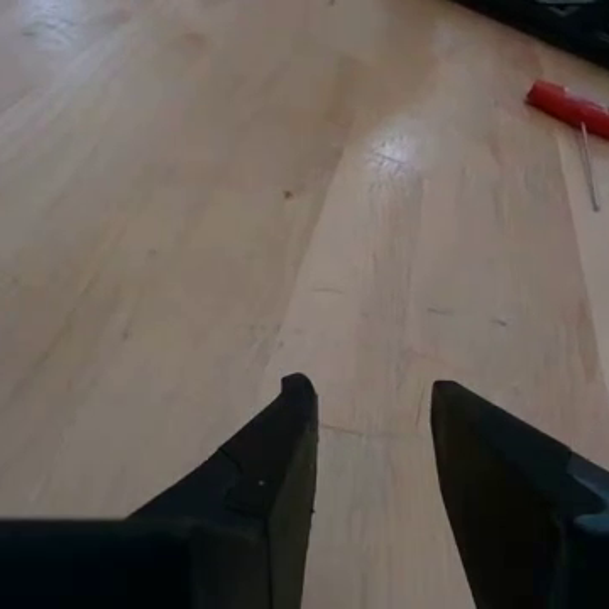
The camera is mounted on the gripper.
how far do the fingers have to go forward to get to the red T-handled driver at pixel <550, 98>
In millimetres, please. 304
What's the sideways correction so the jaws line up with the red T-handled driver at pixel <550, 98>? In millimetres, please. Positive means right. 147
